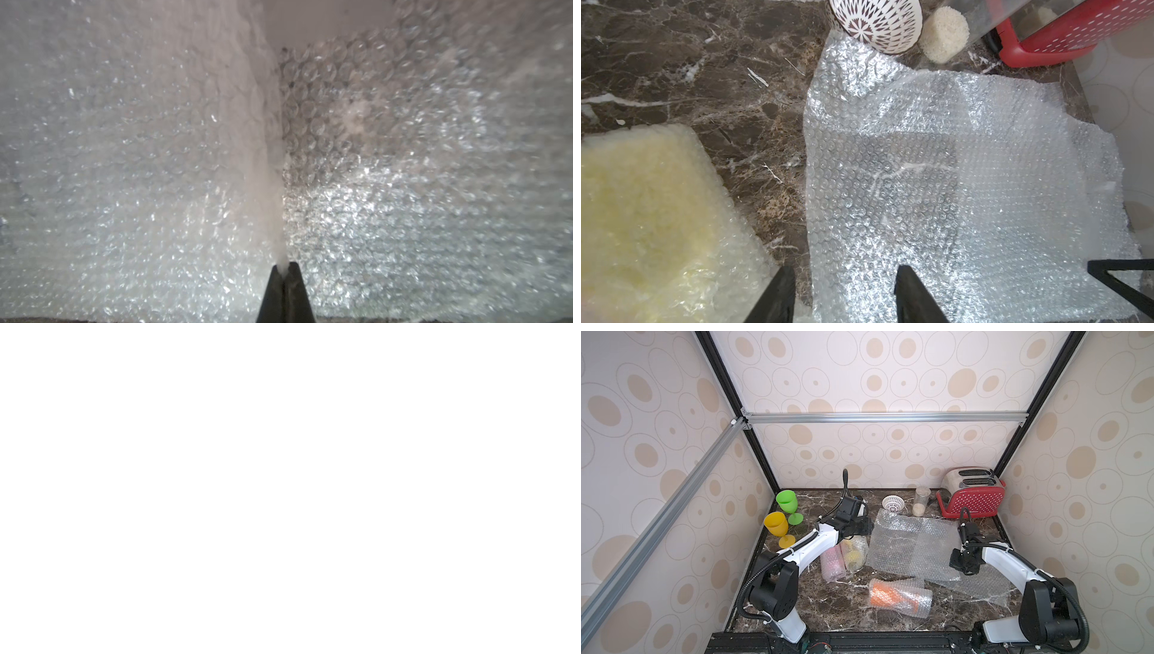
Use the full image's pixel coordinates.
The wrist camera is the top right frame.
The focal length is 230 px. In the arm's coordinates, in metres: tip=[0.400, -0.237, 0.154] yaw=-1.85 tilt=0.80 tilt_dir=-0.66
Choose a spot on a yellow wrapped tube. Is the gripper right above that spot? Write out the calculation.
Yellow wrapped tube: pixel (626, 228)
Going straight down, the gripper lands at: (792, 241)
Gap right in the picture ~ -0.095 m
Gap up in the picture ~ 0.017 m
Picture right, in the arm's axes = (cos(yaw), sin(yaw)) = (cos(-1.85), sin(-1.85)) = (-0.276, -0.961)
Picture up, in the arm's axes = (-sin(yaw), cos(yaw)) = (0.961, -0.276)
Move = gap right * picture right + gap up * picture up = -0.095 * (-0.276, -0.961) + 0.017 * (0.961, -0.276) = (0.043, 0.087) m
New position = tip + move = (0.400, -0.237) + (0.043, 0.087) = (0.443, -0.150) m
Length of the move = sqrt(0.043**2 + 0.087**2) = 0.097 m
Lined up (within 0.02 m)? 0.097 >= 0.02, so no
